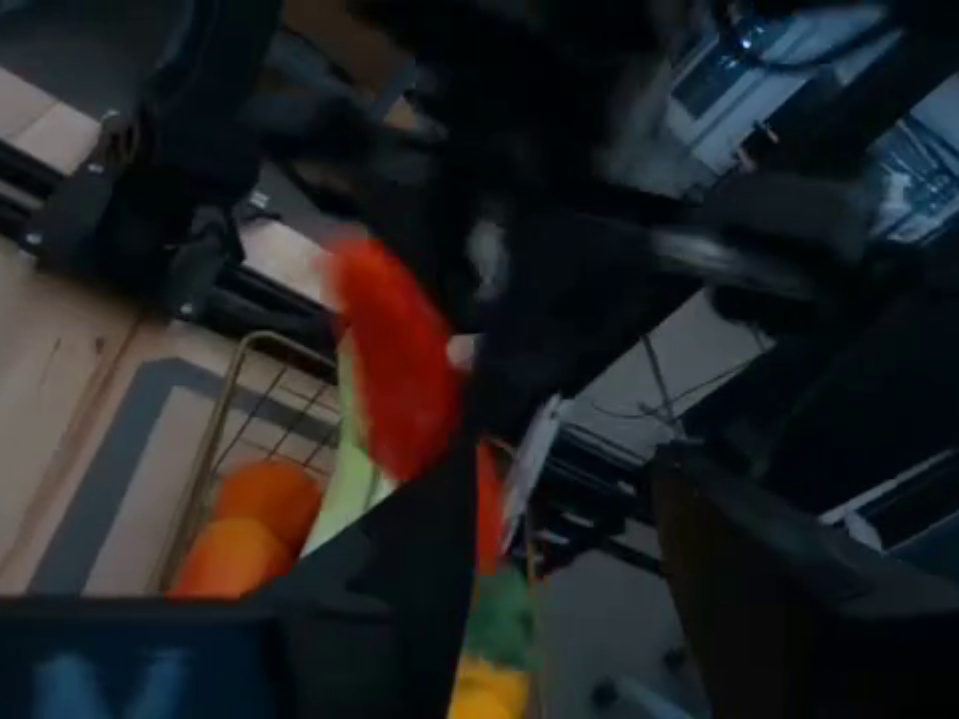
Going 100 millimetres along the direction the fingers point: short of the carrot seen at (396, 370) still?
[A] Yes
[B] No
B
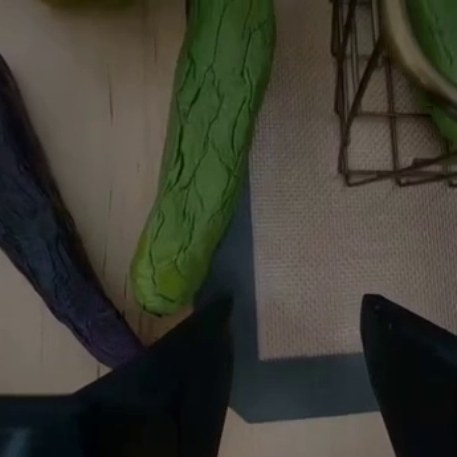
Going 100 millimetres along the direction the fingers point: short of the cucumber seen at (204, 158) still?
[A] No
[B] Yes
A
